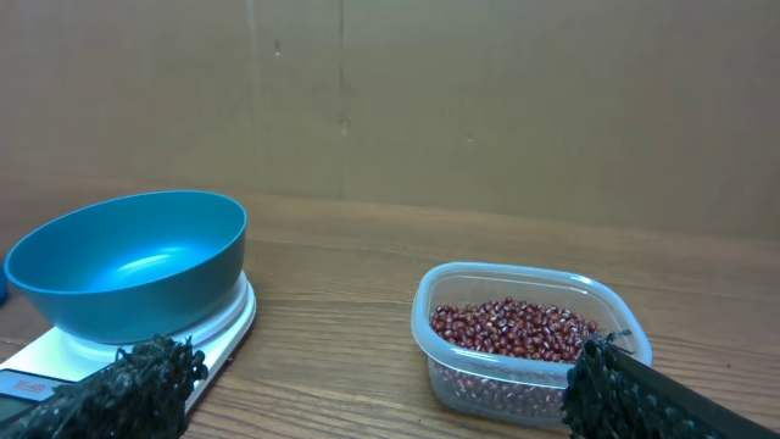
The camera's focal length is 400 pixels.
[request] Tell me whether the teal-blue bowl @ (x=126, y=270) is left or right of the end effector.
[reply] Easy: left.
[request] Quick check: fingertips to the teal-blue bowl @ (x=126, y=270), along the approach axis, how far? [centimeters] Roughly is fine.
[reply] I'd say 24 cm.
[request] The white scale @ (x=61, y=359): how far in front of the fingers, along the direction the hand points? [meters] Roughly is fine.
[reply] Roughly 0.15 m ahead of the tips.
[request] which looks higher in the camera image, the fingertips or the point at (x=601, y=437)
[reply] The fingertips are higher in the camera image.
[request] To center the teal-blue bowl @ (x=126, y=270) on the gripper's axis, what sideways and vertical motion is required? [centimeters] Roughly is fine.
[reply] Move 25 cm left and 13 cm down.
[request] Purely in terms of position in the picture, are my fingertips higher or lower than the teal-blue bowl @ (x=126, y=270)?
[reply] The fingertips are lower in the picture.
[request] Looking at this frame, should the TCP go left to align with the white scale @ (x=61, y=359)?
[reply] yes
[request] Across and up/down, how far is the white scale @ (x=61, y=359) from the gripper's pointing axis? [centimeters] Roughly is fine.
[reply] Shift 25 cm left and 15 cm down.
